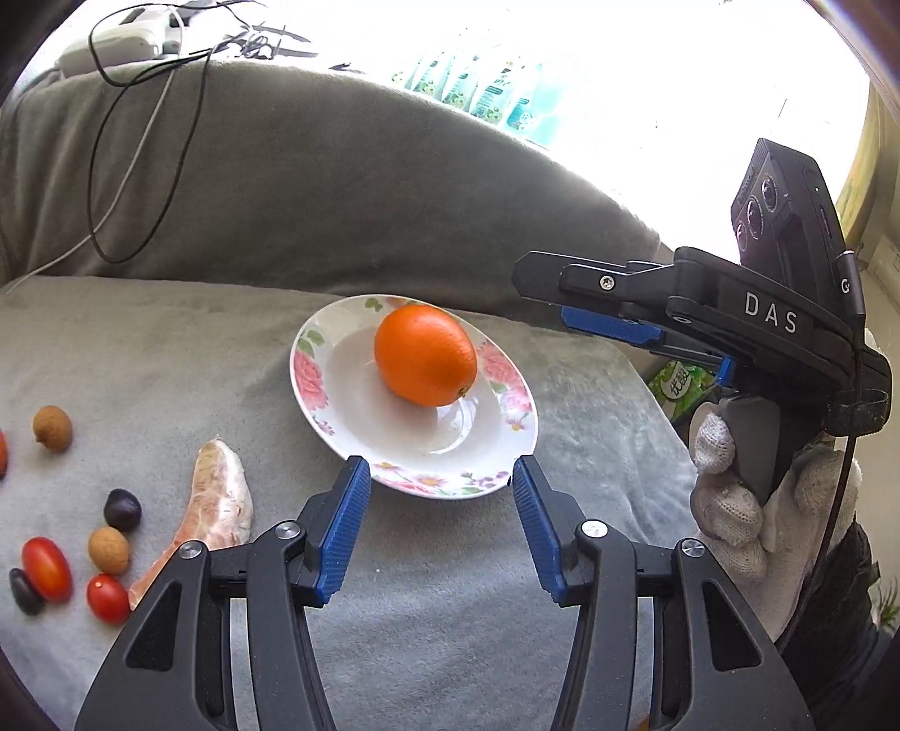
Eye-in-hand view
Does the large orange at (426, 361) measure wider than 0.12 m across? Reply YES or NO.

NO

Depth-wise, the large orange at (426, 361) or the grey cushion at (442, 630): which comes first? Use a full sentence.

Comparing the large orange at (426, 361) with the grey cushion at (442, 630), the nearer to the camera is the grey cushion.

